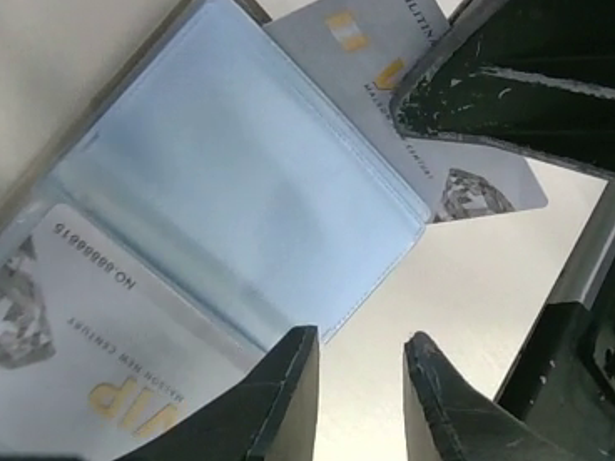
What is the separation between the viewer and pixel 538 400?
291mm

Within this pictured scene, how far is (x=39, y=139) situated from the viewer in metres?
0.175

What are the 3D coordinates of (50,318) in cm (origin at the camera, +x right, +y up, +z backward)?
(-6.3, -2.2, -16.3)

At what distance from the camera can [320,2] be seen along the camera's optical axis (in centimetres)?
17.1

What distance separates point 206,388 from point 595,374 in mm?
217

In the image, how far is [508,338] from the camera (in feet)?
0.938

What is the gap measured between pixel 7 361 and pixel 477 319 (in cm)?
18.6

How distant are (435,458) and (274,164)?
0.420 ft

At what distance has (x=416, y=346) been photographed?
0.428 feet

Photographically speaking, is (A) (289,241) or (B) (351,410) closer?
(A) (289,241)

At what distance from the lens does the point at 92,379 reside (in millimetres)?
167

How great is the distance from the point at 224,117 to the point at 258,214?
0.029 meters

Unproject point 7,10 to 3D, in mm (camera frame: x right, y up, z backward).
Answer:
(-76, 56, -174)

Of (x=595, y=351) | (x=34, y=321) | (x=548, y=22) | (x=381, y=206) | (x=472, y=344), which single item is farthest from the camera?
(x=595, y=351)

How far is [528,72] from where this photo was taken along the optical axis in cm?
14.6

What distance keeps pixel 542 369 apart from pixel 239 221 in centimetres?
17.9

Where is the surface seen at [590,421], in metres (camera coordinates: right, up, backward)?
(0.141, -0.095, -0.310)

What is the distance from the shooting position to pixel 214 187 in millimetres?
190

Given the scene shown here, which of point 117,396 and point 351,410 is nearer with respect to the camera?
point 117,396

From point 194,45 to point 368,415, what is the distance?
0.138 meters

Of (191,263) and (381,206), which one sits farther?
(381,206)

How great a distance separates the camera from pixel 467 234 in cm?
27.5

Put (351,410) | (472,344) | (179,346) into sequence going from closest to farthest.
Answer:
1. (179,346)
2. (351,410)
3. (472,344)
